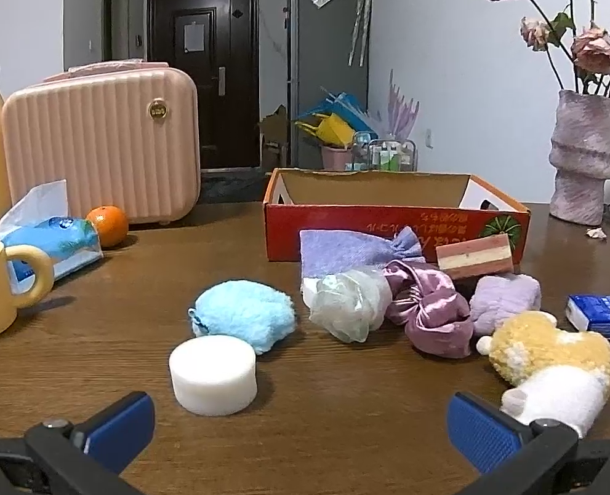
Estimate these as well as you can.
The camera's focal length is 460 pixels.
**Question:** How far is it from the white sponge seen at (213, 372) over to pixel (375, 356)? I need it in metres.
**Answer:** about 0.139 metres

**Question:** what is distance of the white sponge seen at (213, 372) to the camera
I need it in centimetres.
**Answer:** about 29.0 centimetres

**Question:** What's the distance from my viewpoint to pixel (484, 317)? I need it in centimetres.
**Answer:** about 35.7 centimetres

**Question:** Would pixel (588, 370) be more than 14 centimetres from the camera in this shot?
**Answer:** yes

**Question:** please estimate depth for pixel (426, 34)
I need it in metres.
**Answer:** about 2.003 metres

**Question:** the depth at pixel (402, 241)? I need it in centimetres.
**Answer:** about 49.5 centimetres

